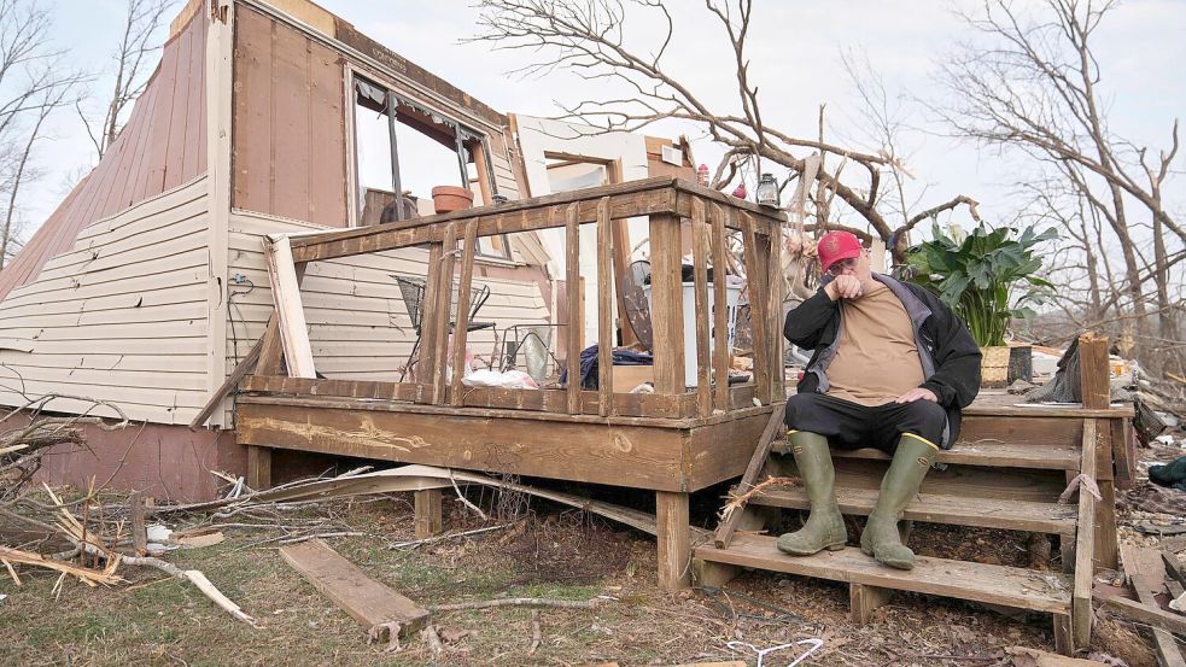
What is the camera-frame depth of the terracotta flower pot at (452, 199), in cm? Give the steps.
Edge pixels: (431, 197), (473, 197)
Actual size parallel to the image plane ≈ 24.4 cm
Size in the image = 473 − 431 = 42 px
Focal length ≈ 740 px
Distance from the camera = focal length × actual size / size in the image = 740 × 24.4 / 42 = 429.9 cm
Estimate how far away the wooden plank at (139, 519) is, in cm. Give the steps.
Edge pixels: (136, 490), (139, 555)
Actual size parallel to the image plane ≈ 33.3 cm
Size in the image = √((139 − 136)² + (555 − 490)²) = 65 px
Distance from the camera = focal length × actual size / size in the image = 740 × 33.3 / 65 = 379.1 cm
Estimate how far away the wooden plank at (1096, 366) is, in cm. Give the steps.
Edge pixels: (1093, 333), (1095, 409)
Actual size parallel to the image plane ≈ 35.4 cm
Size in the image = √((1095 − 1093)² + (409 − 333)²) = 76 px
Distance from the camera = focal length × actual size / size in the image = 740 × 35.4 / 76 = 344.7 cm
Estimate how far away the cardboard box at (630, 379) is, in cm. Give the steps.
Edge pixels: (611, 379), (654, 378)
Actual size parallel to the image plane ≈ 23.5 cm
Size in the image = √((654 − 611)² + (379 − 378)²) = 43 px
Distance from the camera = focal length × actual size / size in the image = 740 × 23.5 / 43 = 404.4 cm
